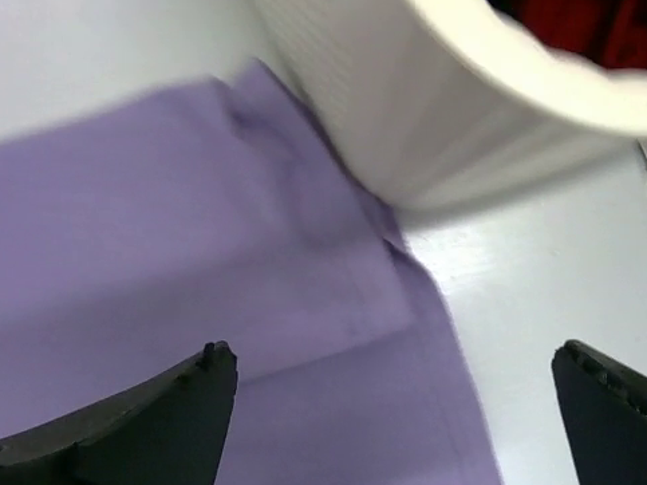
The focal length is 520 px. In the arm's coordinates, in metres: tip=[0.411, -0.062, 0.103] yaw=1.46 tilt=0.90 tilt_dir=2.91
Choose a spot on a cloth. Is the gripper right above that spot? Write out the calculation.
Cloth: at (630, 6)
Going straight down, the gripper lands at: (360, 327)
Error right in the image ≈ 0.123 m
Error up in the image ≈ 0.150 m
Image right, in the arm's axes = (cos(yaw), sin(yaw)) = (cos(1.46), sin(1.46)) = (0.111, 0.994)
Image up, in the arm's axes = (-sin(yaw), cos(yaw)) = (-0.994, 0.111)
Move = error right × image right + error up × image up = 0.123 × (0.111, 0.994) + 0.150 × (-0.994, 0.111) = (-0.135, 0.139) m
New position = tip + move = (0.411, -0.062) + (-0.135, 0.139) = (0.276, 0.077) m
Distance to move = √((-0.135)² + 0.139²) = 0.194 m
Lined up (within 0.02 m)? 0.194 ≥ 0.02, so no
